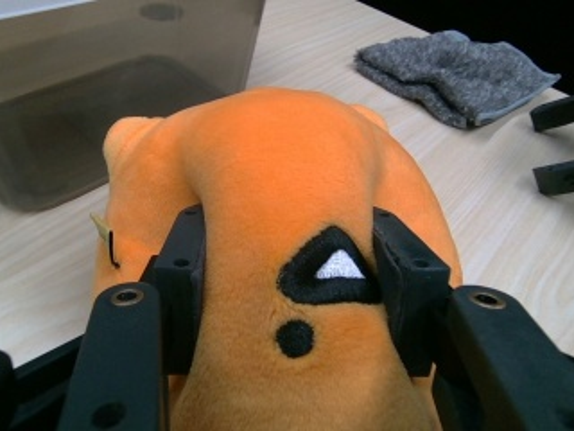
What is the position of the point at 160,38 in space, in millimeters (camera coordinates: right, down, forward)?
(-70, -98, 209)

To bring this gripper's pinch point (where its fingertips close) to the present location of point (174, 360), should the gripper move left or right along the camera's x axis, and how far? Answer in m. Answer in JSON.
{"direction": "left", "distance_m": 0.022}

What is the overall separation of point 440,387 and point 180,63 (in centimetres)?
22.2

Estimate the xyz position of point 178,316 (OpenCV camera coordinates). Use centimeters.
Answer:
(-2.2, 2.0, 7.5)

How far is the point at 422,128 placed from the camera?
14.10 inches

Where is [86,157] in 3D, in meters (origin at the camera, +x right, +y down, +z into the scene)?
(-0.119, -0.035, 0.221)

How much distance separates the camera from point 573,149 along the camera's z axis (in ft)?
1.235

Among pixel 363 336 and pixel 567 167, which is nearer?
pixel 363 336

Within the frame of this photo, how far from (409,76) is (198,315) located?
0.360m

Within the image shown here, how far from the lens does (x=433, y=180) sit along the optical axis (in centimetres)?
31.1

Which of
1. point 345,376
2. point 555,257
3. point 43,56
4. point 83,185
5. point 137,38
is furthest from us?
point 555,257

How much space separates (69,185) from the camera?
0.224 metres

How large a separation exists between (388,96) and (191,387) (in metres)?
0.362

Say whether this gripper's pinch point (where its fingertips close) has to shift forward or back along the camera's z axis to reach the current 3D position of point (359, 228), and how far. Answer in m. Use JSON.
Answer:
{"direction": "back", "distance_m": 0.024}

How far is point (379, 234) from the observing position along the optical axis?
3.57 inches

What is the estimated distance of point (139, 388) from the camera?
4.9cm

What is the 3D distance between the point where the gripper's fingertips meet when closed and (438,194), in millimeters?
221

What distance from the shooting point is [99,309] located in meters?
0.064

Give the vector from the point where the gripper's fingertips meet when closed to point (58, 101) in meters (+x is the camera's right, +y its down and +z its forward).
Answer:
(-0.113, -0.064, 0.069)

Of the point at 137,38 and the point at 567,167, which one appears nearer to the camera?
the point at 137,38

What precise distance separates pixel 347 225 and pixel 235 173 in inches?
1.10

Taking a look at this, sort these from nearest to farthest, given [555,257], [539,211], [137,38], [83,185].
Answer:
[137,38] → [83,185] → [555,257] → [539,211]

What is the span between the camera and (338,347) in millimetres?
75

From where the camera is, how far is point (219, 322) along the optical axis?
0.076 meters

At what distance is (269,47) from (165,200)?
13.39 inches
